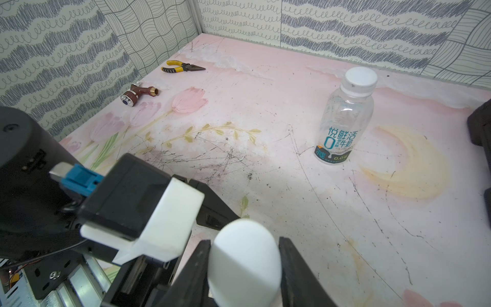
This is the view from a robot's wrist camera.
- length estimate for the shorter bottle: 15.6 centimetres
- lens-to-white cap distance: 8.7 centimetres
